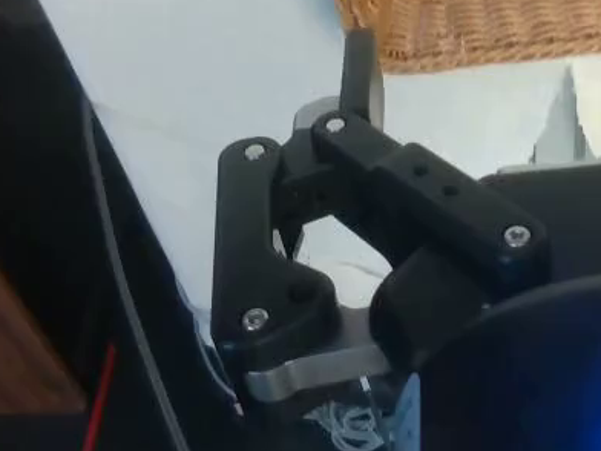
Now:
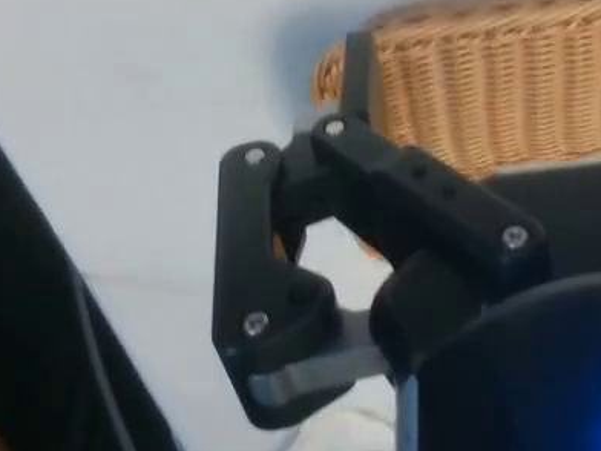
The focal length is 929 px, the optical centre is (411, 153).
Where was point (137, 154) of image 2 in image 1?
out of view
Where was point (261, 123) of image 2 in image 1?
out of view
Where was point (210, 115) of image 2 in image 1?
out of view
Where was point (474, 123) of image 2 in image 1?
out of view
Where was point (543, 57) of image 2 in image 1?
out of view
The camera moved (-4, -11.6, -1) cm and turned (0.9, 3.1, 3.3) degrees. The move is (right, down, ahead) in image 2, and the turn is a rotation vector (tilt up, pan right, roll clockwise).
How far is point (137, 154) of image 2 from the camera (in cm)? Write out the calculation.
Match in image 1: out of view, so can't triangulate
Depth by eye ≈ 62.5 cm
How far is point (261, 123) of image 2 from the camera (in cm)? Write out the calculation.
Match in image 1: out of view, so can't triangulate
Depth by eye ≈ 61.0 cm
